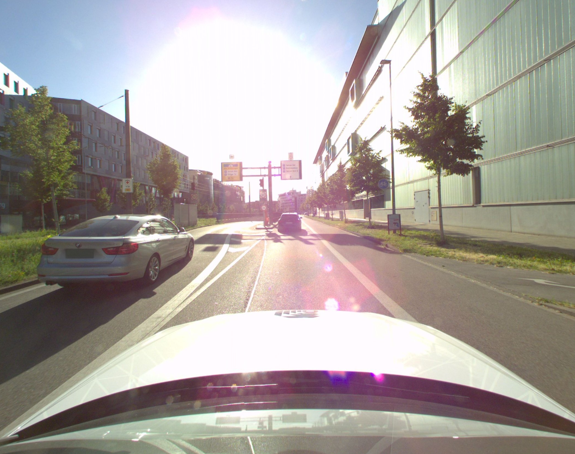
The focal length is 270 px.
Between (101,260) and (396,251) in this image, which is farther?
(396,251)

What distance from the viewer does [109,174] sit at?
223 ft

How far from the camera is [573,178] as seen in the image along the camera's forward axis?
1008 cm

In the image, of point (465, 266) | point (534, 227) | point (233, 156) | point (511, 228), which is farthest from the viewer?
point (233, 156)

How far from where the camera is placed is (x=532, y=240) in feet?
33.0

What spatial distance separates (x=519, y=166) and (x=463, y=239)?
5.11m

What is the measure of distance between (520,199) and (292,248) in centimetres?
1121

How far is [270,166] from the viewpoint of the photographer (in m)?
31.9

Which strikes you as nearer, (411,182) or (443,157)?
(443,157)

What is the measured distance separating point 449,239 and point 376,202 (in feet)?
129

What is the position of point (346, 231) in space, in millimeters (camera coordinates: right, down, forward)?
(4474, 291, 20215)

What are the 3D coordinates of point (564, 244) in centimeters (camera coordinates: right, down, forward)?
(940, 57, 892)

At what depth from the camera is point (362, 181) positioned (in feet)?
64.6

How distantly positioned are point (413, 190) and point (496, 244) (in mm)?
15109

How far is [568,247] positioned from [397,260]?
5.40 m

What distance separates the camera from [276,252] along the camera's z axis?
1024 cm

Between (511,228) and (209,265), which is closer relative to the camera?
(209,265)

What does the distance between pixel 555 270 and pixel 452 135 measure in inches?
206

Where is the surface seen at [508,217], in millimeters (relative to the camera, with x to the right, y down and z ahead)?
(11130, -504, 13220)

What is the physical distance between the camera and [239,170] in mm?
31561

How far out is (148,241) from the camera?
5.80 meters

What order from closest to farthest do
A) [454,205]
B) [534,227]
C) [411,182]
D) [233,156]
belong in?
1. [534,227]
2. [454,205]
3. [411,182]
4. [233,156]

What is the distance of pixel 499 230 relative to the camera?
1373 cm
